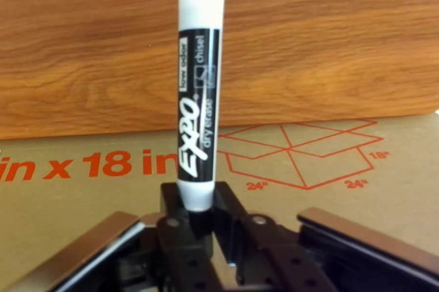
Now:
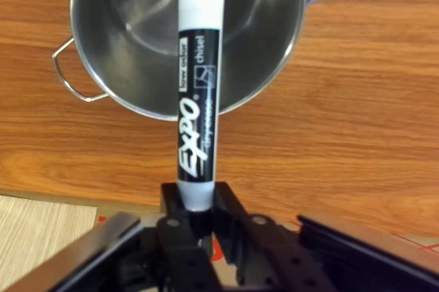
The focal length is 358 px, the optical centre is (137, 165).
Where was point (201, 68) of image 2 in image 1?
moved
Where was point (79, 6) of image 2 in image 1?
out of view
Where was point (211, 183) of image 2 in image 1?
on the gripper
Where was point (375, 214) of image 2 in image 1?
[285, 100]
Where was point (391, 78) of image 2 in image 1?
out of view
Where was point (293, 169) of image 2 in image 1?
hidden
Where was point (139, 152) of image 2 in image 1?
[20, 68]
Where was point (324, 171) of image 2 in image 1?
hidden
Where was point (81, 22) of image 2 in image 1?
out of view
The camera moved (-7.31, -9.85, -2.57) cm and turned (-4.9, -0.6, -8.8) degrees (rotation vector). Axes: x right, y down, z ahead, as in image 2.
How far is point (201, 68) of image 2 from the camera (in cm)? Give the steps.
Same point in image 1: it moved, so can't triangulate
Depth by eye ≈ 13.4 cm
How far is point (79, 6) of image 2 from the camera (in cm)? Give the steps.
Same point in image 1: out of view, so can't triangulate
Depth by eye ≈ 15.7 cm
